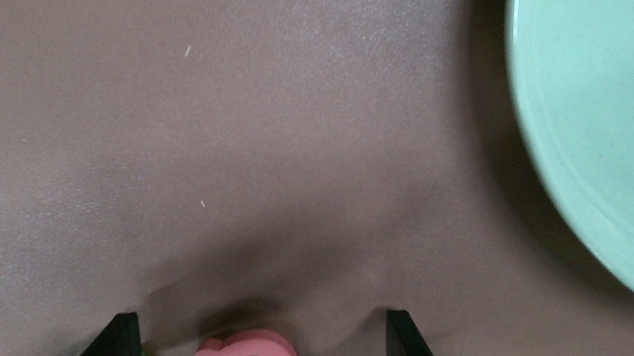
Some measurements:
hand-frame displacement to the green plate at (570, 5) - 10.1 cm right, 11.5 cm up and 1.7 cm back
